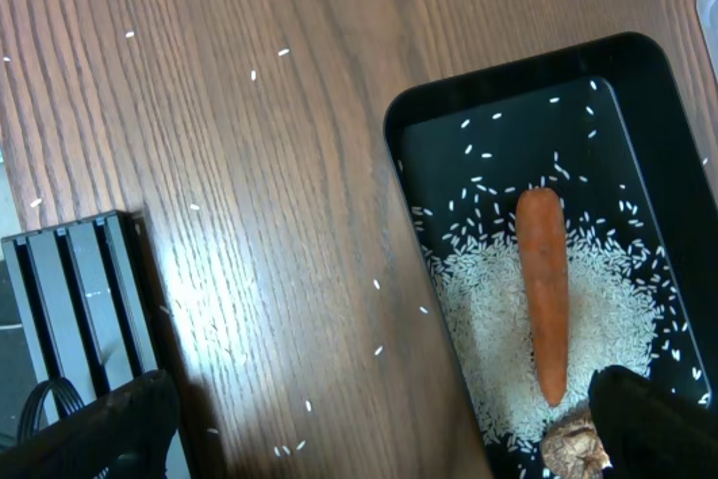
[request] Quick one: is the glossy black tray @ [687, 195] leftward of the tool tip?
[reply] no
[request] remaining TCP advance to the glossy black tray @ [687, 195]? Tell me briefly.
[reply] 19.0 cm forward.
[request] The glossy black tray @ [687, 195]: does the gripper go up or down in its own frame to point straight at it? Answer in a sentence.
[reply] It's down in the gripper's frame.
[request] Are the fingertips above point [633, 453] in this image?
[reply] Yes.
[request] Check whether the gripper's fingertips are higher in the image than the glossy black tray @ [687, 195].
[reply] No.
